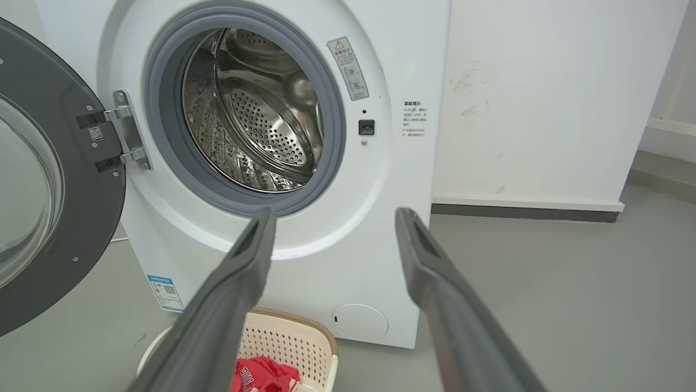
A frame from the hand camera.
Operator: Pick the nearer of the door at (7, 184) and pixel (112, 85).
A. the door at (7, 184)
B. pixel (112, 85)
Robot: A.
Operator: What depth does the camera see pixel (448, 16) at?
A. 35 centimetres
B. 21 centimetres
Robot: A.
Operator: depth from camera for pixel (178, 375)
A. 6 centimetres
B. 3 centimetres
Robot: A.
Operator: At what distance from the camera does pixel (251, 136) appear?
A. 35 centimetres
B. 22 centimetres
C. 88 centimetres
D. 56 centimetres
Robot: C.
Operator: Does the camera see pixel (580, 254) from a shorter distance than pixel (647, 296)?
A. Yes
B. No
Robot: B.
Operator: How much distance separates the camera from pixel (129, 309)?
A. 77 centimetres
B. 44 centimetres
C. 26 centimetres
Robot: A.
